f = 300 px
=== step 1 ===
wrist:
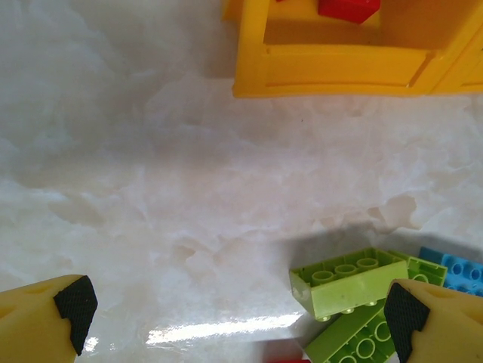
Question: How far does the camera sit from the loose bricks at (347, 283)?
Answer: ~6.7 inches

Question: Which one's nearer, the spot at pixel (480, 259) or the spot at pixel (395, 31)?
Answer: the spot at pixel (395, 31)

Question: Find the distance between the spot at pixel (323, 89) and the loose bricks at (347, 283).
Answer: ~4.4 inches

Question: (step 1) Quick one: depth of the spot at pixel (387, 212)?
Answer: ~8.3 inches

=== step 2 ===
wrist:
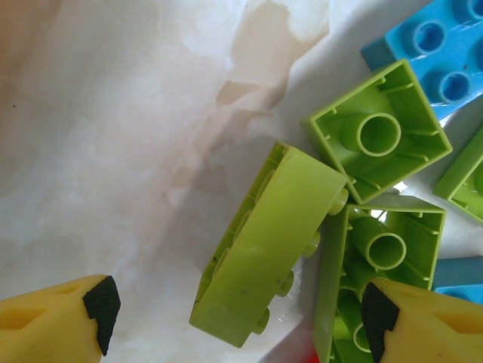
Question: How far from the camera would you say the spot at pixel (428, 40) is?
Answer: ~3.4 inches

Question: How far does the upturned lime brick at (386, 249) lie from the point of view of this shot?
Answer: ~4.0 inches

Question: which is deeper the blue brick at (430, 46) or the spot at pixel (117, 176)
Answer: the spot at pixel (117, 176)

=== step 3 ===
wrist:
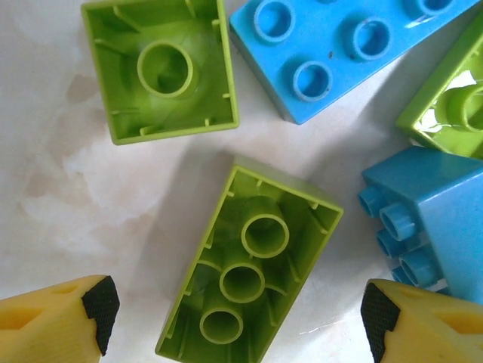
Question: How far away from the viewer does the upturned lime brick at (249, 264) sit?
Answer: ~3.3 inches

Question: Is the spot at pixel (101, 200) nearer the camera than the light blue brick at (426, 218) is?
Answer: nope

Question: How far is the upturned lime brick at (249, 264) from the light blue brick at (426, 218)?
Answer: ~1.8 inches

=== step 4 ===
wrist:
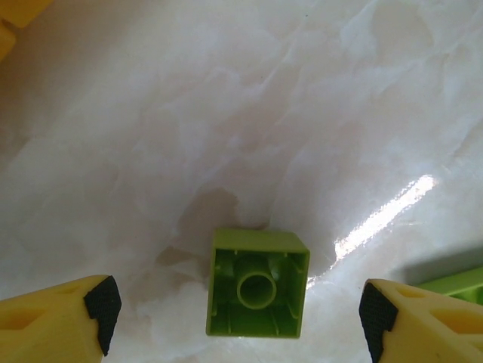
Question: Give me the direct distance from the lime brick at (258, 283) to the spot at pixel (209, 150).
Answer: ~2.0 inches

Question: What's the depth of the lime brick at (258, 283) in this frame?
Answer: ~4.1 inches

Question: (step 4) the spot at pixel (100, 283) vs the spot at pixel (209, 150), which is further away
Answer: the spot at pixel (209, 150)

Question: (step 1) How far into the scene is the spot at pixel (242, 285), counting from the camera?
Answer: ~7.5 inches

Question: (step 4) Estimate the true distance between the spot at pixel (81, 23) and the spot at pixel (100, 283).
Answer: ~3.5 inches

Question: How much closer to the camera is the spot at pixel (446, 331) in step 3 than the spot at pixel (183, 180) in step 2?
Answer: 2.2 inches

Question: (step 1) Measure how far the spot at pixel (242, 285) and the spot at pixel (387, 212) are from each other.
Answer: ~4.5 inches

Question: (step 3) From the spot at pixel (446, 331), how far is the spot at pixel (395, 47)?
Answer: ~2.5 inches

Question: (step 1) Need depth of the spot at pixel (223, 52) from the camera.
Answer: ~7.1 inches

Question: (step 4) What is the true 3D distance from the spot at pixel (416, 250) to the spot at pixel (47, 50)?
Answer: ~6.4 inches

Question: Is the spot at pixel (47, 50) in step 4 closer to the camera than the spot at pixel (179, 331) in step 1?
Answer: yep

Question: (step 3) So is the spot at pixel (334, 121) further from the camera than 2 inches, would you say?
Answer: yep

